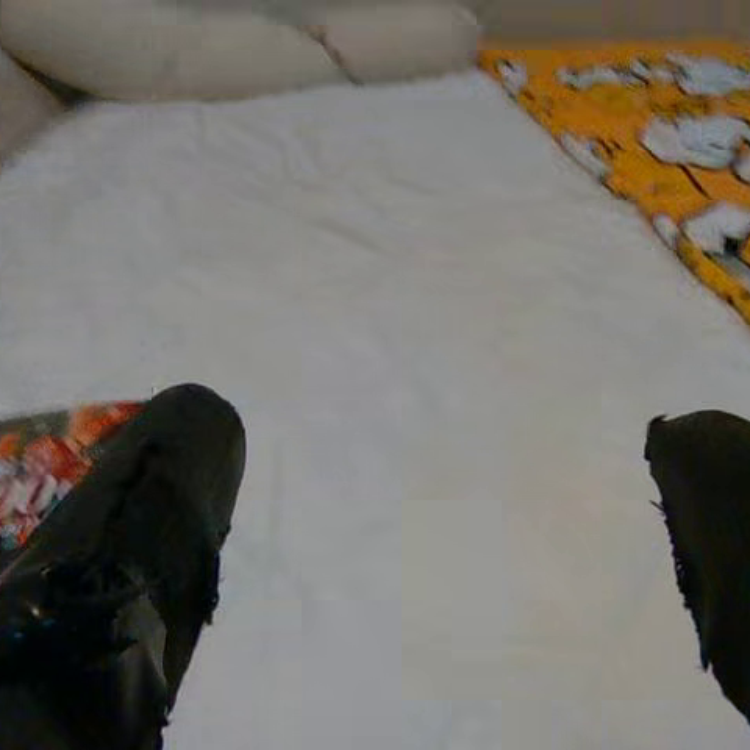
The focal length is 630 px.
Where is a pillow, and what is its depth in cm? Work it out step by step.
Location: (382, 42)
Endpoints: (326, 46), (479, 38)
Size in the image = sqrt((479 - 326)^2 + (46 - 38)^2) = 153 px
Physical size: about 26.5 cm
Depth = focal length * physical size / size in the image = 630 * 26.5 / 153 = 109.1 cm
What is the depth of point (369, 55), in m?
1.030
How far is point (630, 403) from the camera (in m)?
0.398
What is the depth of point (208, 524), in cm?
8.4
